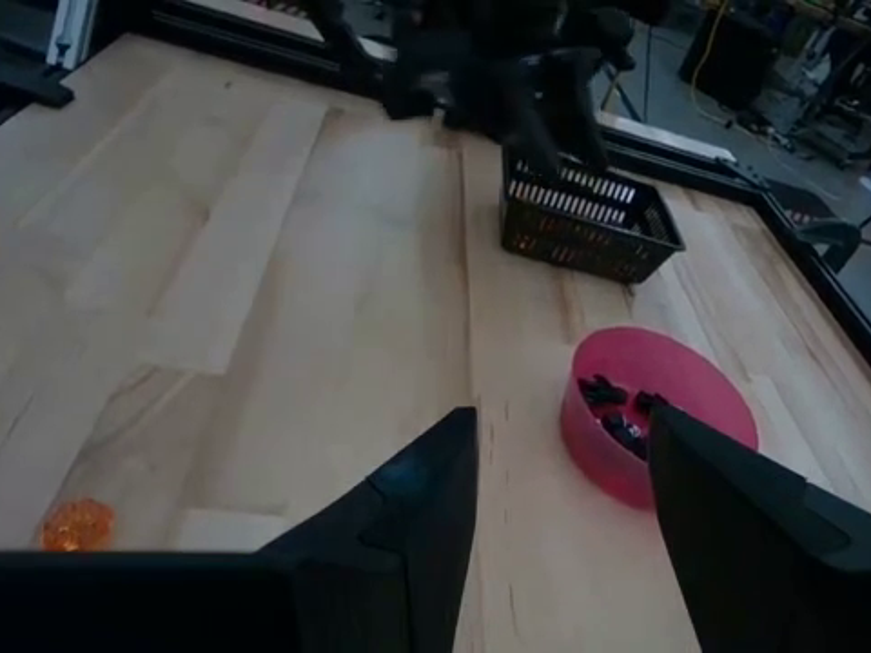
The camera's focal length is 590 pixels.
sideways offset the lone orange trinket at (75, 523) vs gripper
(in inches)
Left by 7.3 in.
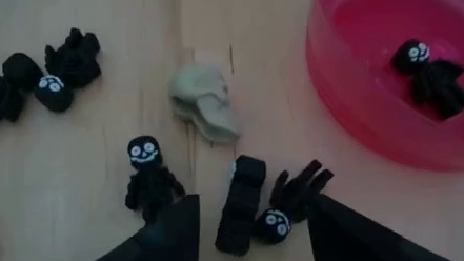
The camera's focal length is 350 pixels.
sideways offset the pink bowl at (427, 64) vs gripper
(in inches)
Right by 2.9 in.
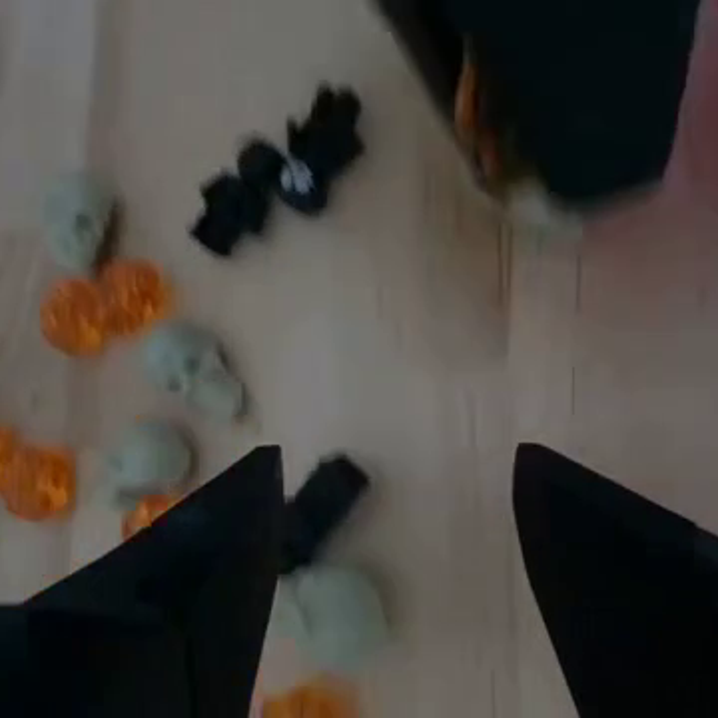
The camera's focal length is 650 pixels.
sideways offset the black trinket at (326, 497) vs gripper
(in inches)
Left by 0.5 in.
